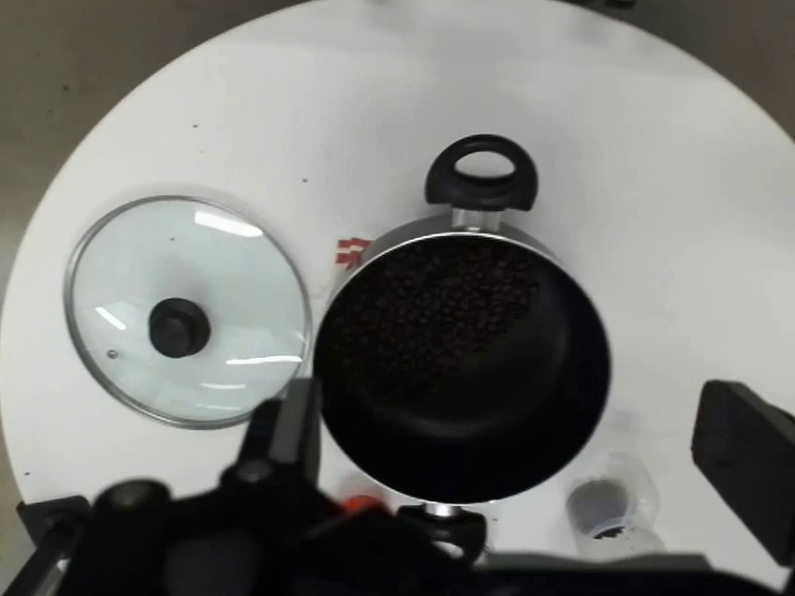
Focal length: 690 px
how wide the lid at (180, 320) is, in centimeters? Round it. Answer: Approximately 24 cm
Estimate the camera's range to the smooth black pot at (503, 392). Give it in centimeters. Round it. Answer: Approximately 66 cm
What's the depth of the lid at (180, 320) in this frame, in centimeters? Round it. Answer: Approximately 63 cm
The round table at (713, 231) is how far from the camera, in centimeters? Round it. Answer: Approximately 62 cm
